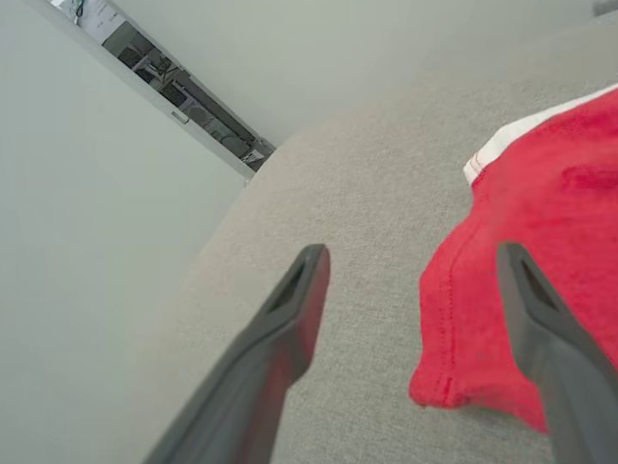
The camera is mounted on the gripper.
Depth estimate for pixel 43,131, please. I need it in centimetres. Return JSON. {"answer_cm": 91.2}
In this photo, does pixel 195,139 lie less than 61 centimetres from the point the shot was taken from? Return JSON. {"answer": false}
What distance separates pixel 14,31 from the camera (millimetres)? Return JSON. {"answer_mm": 883}
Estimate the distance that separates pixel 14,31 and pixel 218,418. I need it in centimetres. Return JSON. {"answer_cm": 105.5}
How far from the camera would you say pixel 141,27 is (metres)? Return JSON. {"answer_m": 1.105}
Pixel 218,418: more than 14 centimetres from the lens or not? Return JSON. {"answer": false}
